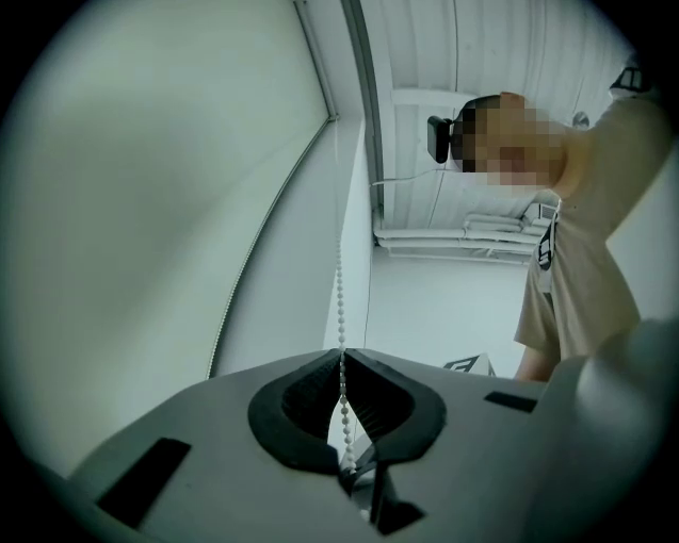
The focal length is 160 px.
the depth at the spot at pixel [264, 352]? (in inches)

9.5

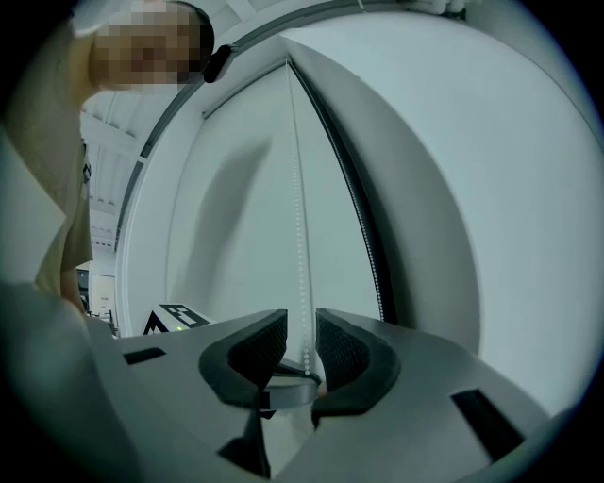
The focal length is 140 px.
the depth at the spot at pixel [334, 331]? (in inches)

2.9

